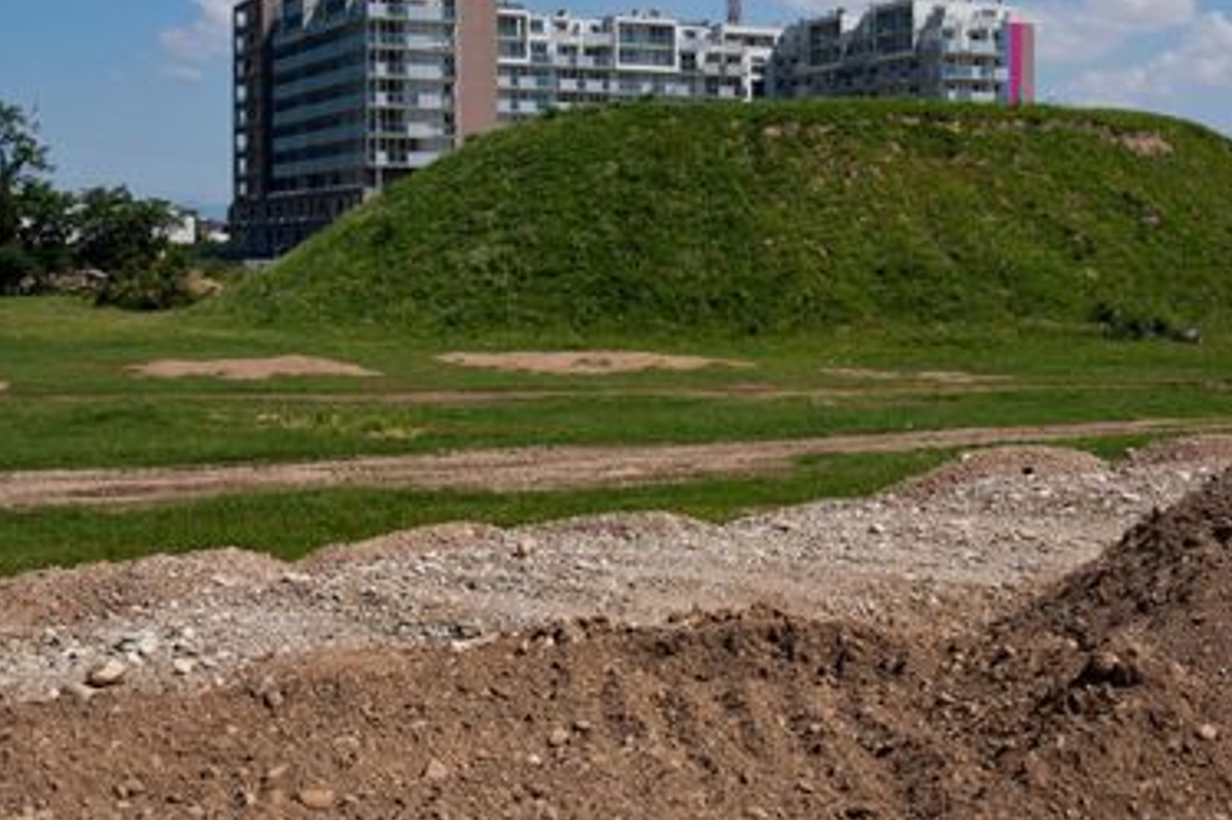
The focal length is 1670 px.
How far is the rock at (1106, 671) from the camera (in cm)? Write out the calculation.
Endpoints: (1077, 677), (1142, 672)
Actual span ~ 34.1 cm
Apparent span = sqrt((1142 - 1077)**2 + (677 - 672)**2) = 65 px
Depth = focal length * actual span / apparent span = 1670 * 34.1 / 65 = 876.1 cm
